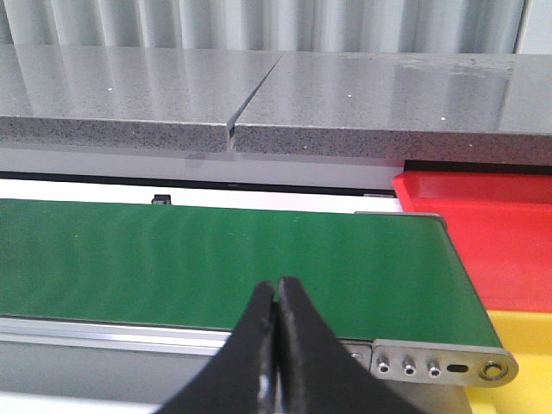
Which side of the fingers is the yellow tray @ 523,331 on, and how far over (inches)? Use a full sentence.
The TCP must translate sideways to align with the yellow tray @ 523,331, by 7.3 in to the right.

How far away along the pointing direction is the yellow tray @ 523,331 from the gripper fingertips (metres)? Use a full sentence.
Ignoring sideways offset, the yellow tray @ 523,331 is ahead of the fingertips along the gripper's axis by 0.171 m.

